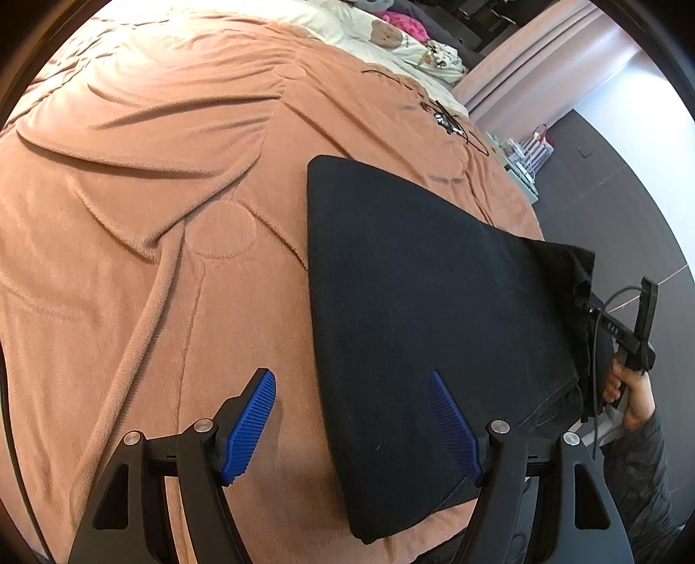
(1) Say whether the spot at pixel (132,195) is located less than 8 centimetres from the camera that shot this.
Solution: No.
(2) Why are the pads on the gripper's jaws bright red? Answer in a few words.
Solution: They're blue, not red.
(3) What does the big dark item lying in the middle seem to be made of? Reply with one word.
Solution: Fabric
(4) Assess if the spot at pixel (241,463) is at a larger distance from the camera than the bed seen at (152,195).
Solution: No.
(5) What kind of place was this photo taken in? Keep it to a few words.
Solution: A bedroom, over a bed
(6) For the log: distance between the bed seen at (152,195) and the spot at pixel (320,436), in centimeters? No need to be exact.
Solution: Approximately 19 centimetres.
